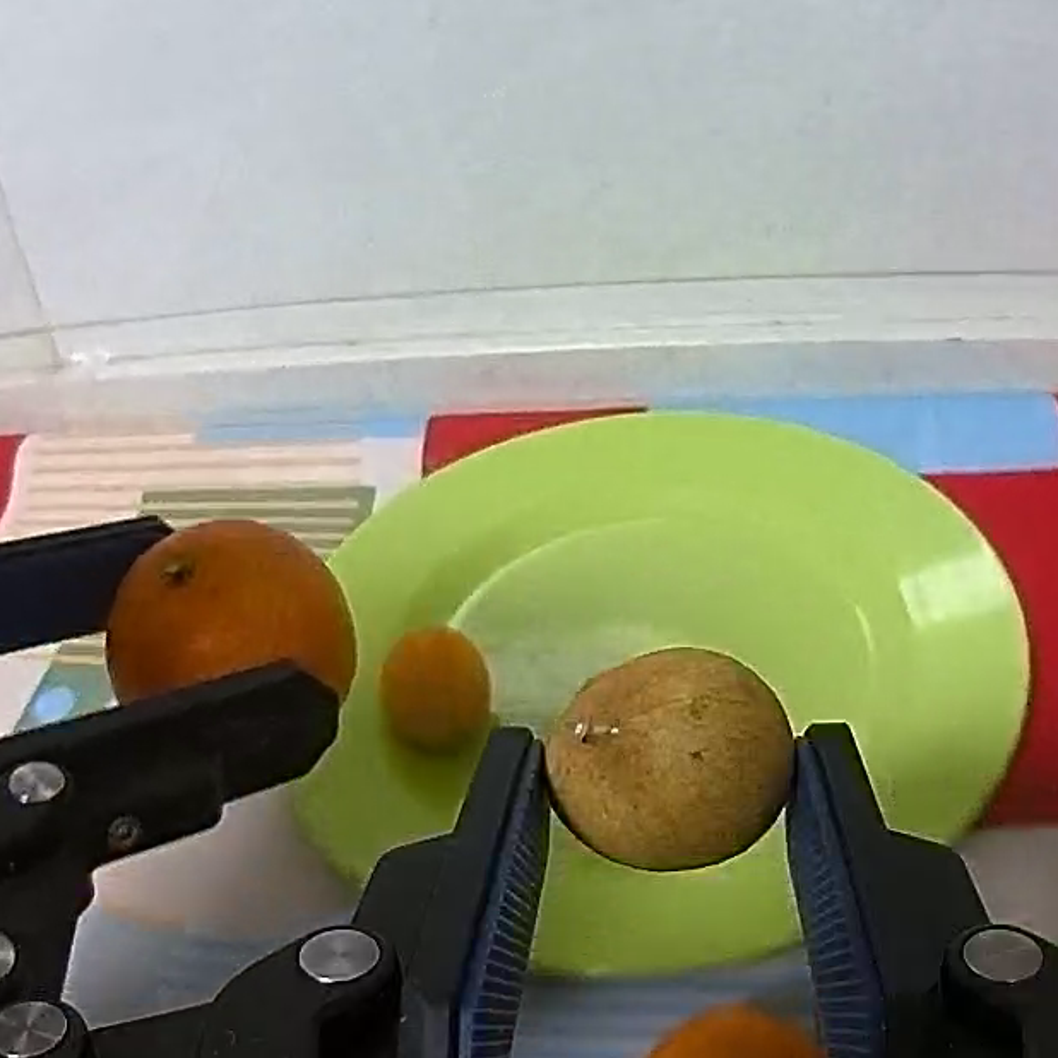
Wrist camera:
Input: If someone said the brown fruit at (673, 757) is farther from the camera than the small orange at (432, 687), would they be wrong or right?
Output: wrong
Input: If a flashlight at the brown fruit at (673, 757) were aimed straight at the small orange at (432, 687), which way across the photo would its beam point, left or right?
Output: left
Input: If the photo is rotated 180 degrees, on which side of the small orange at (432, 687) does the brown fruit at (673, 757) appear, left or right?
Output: left
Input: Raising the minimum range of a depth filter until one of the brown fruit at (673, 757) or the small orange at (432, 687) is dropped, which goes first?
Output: the brown fruit
